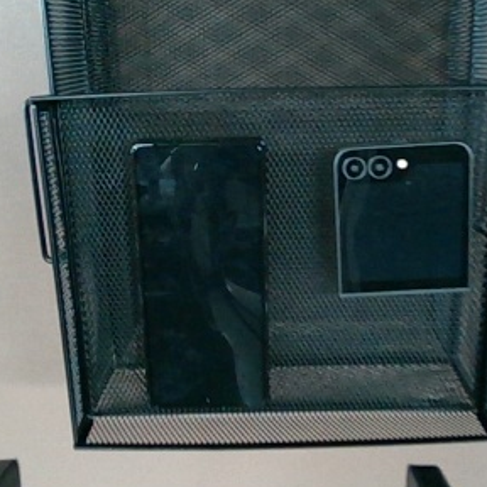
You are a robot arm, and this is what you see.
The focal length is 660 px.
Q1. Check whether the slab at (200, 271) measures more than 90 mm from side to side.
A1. no

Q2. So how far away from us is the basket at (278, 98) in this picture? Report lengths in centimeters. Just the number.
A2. 34.1

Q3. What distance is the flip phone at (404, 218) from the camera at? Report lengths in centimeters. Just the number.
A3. 34.7

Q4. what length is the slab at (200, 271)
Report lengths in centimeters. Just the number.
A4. 15.4

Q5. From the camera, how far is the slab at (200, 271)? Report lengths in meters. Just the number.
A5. 0.360

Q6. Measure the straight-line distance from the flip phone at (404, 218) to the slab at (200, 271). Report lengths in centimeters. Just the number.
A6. 11.4

